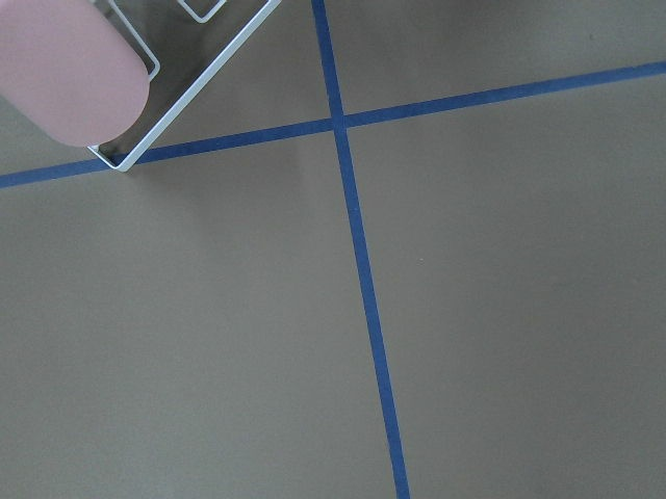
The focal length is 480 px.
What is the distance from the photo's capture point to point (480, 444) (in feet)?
1.23

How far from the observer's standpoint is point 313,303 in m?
0.38

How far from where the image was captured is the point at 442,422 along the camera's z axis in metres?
0.38

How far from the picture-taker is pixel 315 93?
37.4 cm

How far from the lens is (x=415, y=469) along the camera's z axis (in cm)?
37.6

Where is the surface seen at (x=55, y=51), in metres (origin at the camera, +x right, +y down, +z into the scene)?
(-0.145, -0.105, 0.251)

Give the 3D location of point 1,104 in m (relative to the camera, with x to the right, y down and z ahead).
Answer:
(-0.257, -0.114, 0.373)

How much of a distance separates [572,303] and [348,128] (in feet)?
0.73

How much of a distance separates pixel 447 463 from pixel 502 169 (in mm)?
232

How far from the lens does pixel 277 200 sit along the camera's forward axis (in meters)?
0.37

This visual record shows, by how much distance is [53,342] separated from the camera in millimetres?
375

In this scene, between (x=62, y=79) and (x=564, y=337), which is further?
(x=564, y=337)

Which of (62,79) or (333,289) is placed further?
(333,289)

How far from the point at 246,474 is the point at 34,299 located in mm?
213

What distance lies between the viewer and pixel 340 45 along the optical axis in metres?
0.37

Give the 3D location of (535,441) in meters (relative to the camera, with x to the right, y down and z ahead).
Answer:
(0.158, 0.148, 0.376)

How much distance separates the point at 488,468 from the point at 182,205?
1.031 ft

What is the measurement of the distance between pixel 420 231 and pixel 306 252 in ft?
0.30

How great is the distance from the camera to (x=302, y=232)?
0.38 meters

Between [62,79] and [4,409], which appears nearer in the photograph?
[62,79]

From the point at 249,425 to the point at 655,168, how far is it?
37.3 centimetres
